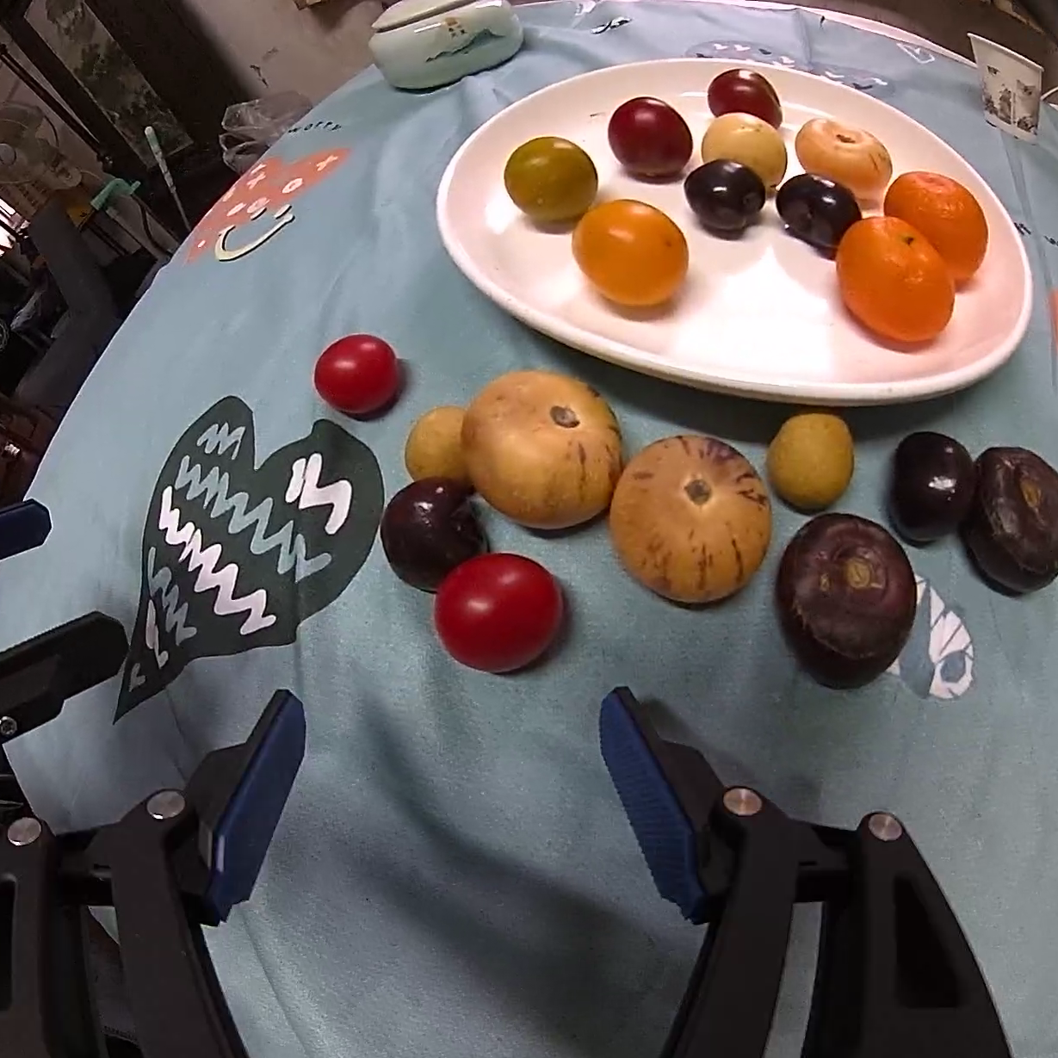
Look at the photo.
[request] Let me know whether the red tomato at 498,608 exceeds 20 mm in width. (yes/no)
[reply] yes
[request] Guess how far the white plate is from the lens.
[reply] around 144 mm
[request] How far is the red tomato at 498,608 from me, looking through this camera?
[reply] around 126 mm
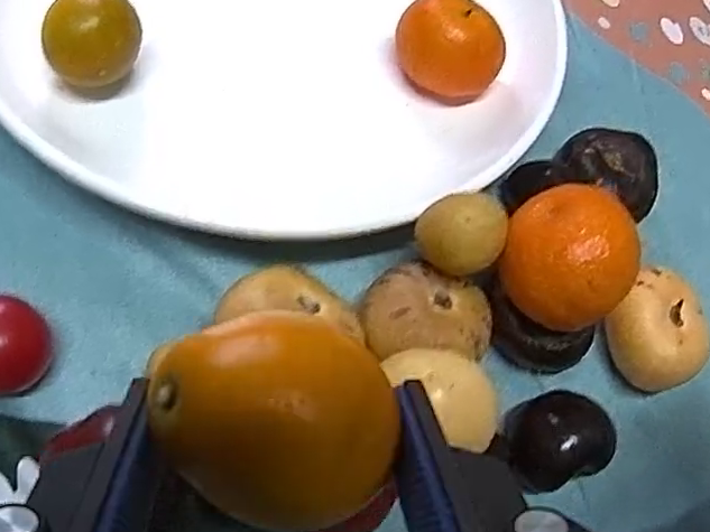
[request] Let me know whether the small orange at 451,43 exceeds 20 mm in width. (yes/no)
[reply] yes
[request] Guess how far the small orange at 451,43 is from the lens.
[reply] around 248 mm
